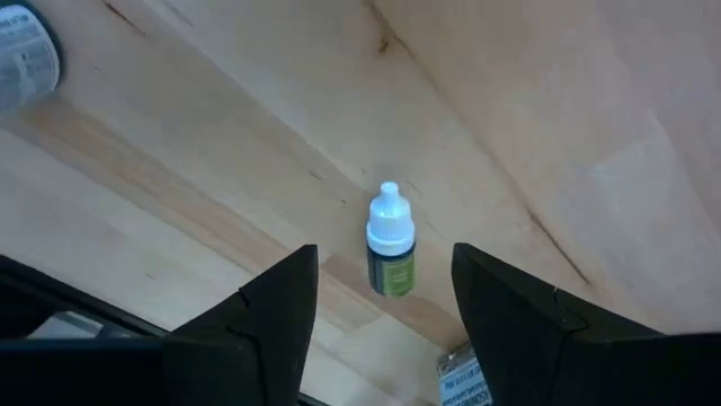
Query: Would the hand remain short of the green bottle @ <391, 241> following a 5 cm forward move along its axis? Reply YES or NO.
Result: NO
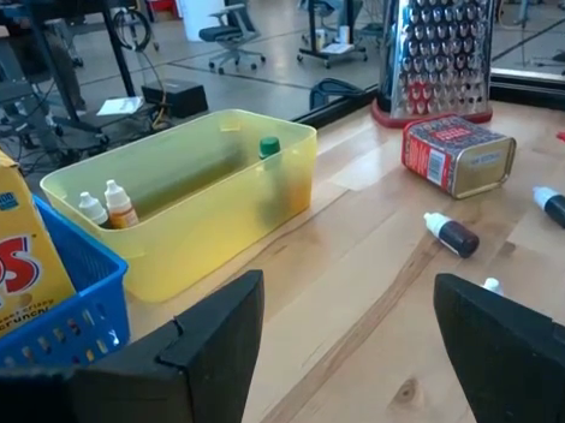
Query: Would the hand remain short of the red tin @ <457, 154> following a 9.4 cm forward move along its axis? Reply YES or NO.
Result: YES
